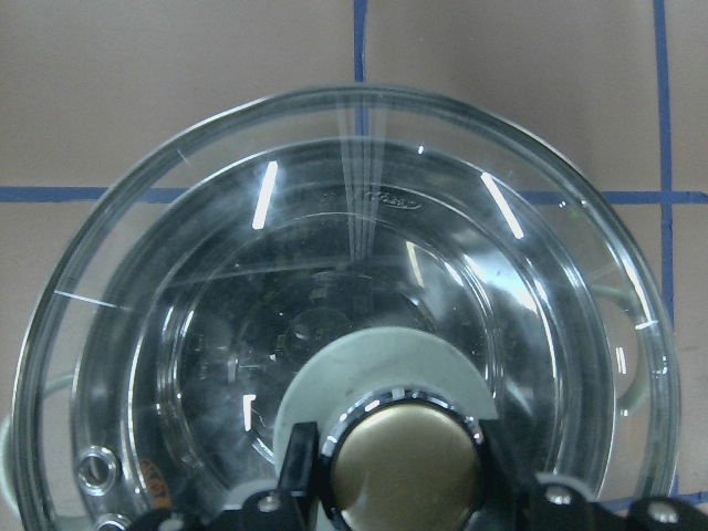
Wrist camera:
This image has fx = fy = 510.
The surface at <92, 235> sits 213 mm from the camera.
The photo places the surface at <652, 429> at a depth of 213 mm.
The surface at <97, 228> appears at a camera distance of 213 mm.
In the depth comparison of the surface at <329, 376> and the surface at <50, 329>, the closer one is the surface at <329, 376>.
The surface at <672, 402> lies at roughly 215 mm from the camera.
The camera's distance to the surface at <180, 475> comes out to 229 mm.
